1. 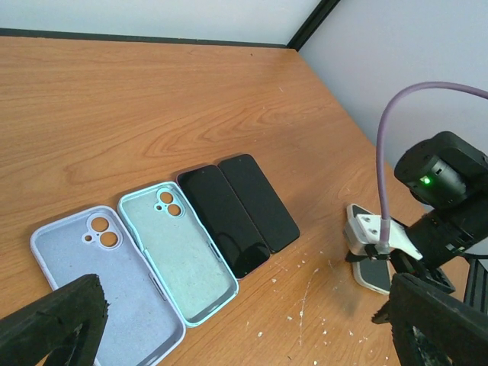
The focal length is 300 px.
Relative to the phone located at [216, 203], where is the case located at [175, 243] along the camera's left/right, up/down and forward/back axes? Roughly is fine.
Left by 2 inches; down by 2 inches; back by 2 inches.

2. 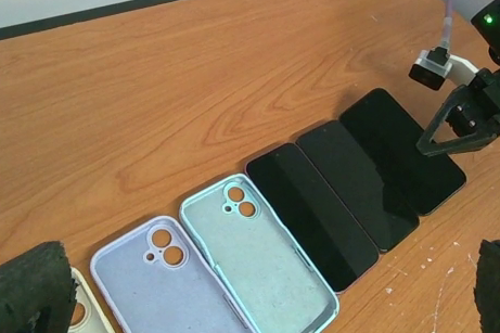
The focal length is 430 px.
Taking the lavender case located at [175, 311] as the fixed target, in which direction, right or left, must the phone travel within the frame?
Left.

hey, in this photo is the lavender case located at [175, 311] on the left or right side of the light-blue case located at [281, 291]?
Left.

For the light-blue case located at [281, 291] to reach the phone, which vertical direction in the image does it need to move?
Up.

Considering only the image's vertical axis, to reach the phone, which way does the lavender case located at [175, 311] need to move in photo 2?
Up.

